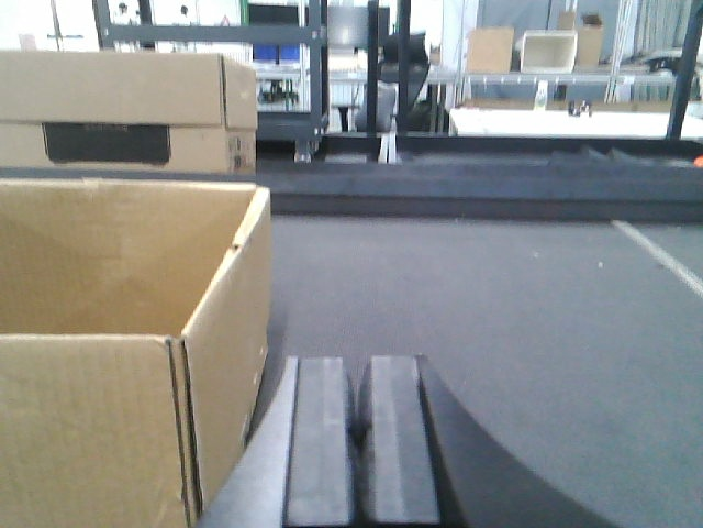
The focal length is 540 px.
Report the depth difference of pixel <299, 270> with respect to pixel <85, 272>.
Options: 15.4 centimeters | 25.1 centimeters
Answer: 25.1 centimeters
From the camera, how far is pixel <44, 79>?
Options: 24.6 centimeters | 48.9 centimeters | 97.4 centimeters | 194.0 centimeters
Answer: 97.4 centimeters
If I'm looking through this camera, how far away is pixel <621, 410>?
Options: 37.1 centimeters | 26.2 centimeters | 52.4 centimeters
Answer: 52.4 centimeters
From the camera's viewpoint, is pixel <309, 143> closer in than pixel <409, 452>?
Options: Yes | No
Answer: No
So how far away from us is pixel <327, 407> in this picture?
Options: 14.1 centimeters | 6.1 centimeters | 9.2 centimeters
Answer: 9.2 centimeters
How far would I have to move to get from pixel <621, 410> to pixel <409, 452> in a straight line?
Options: 52.3 centimeters | 15.9 centimeters | 28.8 centimeters
Answer: 52.3 centimeters
Tell me the distance between pixel <44, 79> and pixel <309, 143>.
Options: 283.0 centimeters | 126.4 centimeters | 189.1 centimeters | 84.4 centimeters
Answer: 84.4 centimeters
